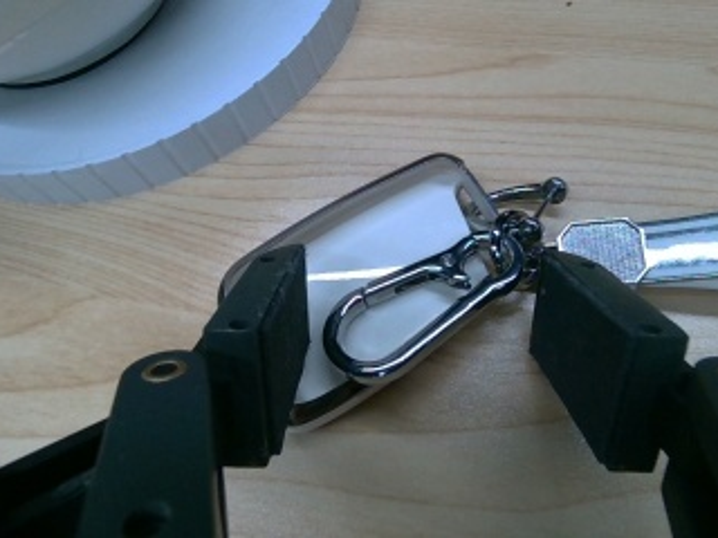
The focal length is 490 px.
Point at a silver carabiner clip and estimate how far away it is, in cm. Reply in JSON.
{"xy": [438, 267], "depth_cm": 10.8}
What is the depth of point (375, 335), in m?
0.105
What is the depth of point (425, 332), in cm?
10.0
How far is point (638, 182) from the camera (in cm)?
12.3
